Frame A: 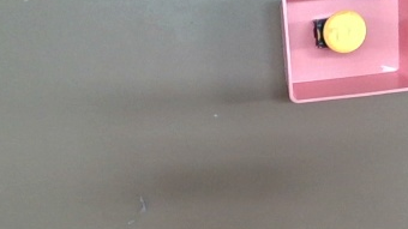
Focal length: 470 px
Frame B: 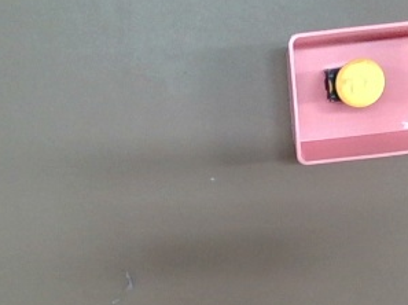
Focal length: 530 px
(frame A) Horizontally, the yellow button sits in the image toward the right.
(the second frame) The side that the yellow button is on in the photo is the right.
